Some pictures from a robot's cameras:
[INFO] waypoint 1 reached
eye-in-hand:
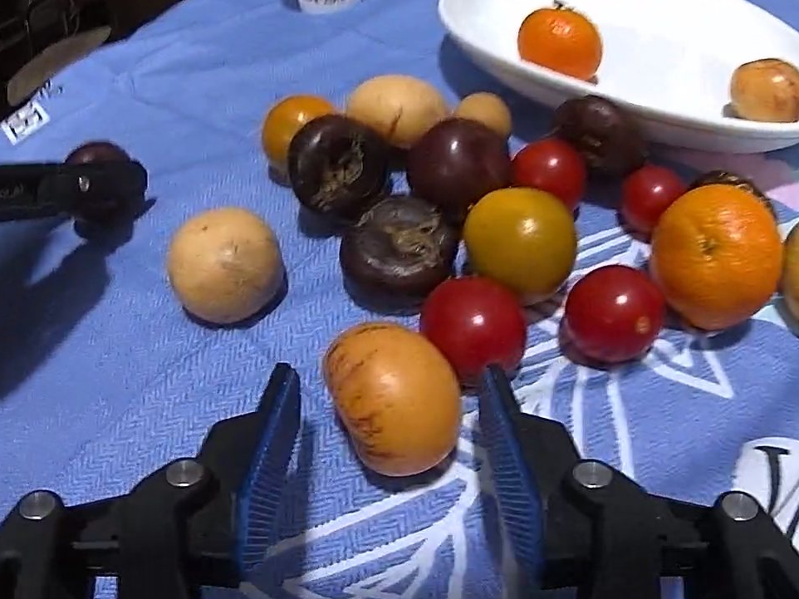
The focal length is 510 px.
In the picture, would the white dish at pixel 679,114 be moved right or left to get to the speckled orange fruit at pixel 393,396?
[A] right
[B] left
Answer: B
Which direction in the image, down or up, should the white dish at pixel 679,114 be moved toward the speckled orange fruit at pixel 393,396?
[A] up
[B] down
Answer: B
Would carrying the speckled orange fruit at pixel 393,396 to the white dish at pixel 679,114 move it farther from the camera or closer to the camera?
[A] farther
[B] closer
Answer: A
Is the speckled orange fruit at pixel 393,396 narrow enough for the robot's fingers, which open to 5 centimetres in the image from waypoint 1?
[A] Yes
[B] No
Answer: A
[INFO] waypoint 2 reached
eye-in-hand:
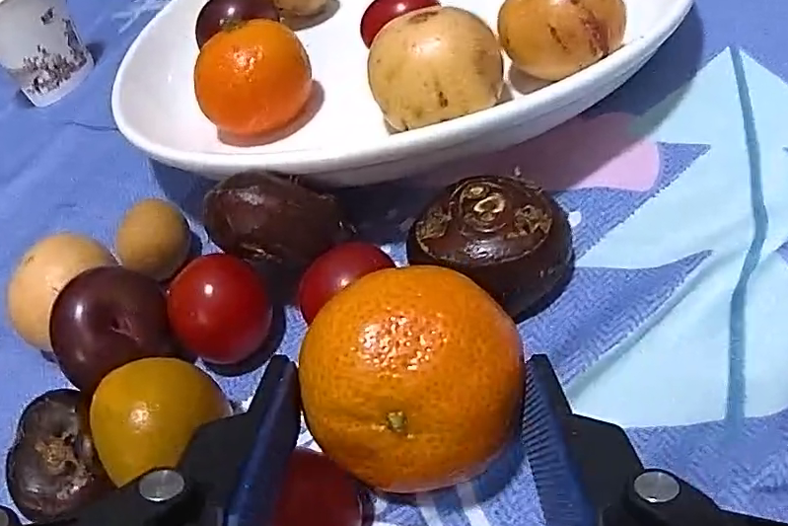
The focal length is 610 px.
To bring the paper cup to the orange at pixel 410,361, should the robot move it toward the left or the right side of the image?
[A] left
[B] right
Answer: B
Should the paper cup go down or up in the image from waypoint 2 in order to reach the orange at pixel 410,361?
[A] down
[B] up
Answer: A
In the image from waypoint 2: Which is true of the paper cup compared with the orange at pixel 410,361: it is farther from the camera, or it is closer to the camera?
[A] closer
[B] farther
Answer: B
